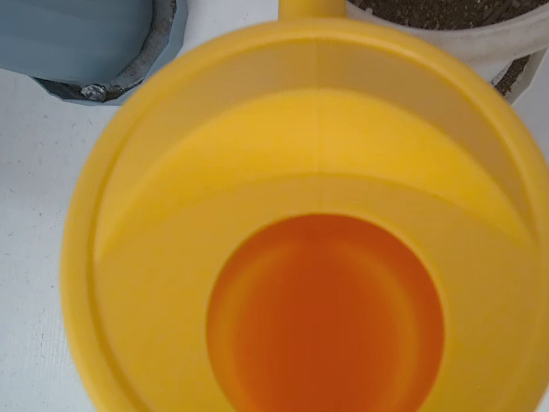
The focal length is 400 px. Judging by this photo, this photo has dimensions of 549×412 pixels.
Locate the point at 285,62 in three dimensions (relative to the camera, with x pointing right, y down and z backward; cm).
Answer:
(0.3, -2.7, -8.8)

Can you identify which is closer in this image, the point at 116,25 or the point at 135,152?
the point at 135,152

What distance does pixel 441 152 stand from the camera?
0.081 metres

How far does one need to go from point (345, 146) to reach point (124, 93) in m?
0.265

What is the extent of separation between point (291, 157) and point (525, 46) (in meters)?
0.110

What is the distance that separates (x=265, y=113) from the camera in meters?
0.085

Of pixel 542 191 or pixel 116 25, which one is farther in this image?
pixel 116 25

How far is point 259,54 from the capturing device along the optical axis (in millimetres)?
90

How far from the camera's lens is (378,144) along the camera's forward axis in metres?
0.083

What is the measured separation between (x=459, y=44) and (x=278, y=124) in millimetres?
93

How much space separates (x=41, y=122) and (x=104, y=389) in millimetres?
321

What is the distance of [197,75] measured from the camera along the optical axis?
0.294 feet

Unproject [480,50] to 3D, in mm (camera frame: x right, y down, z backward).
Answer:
(71, -49, -143)

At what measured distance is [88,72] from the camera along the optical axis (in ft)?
0.938

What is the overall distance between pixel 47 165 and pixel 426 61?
1.071 feet

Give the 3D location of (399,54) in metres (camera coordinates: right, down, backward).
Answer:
(0.027, -0.029, -0.089)

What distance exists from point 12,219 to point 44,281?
0.175ft

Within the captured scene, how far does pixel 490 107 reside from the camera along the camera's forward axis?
84mm

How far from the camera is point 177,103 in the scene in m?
0.088

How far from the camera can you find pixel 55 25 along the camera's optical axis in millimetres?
238
